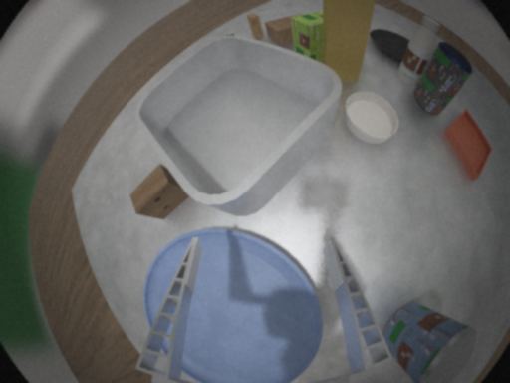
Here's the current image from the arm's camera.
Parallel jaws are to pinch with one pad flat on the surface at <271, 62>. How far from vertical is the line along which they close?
approx. 90 deg
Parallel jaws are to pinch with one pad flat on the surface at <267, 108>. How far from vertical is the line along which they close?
approx. 0 deg
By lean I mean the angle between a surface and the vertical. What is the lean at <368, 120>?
approx. 90 deg
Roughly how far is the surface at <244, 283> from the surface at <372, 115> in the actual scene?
approx. 28.7 cm
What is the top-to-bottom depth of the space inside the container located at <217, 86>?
approx. 7.1 cm
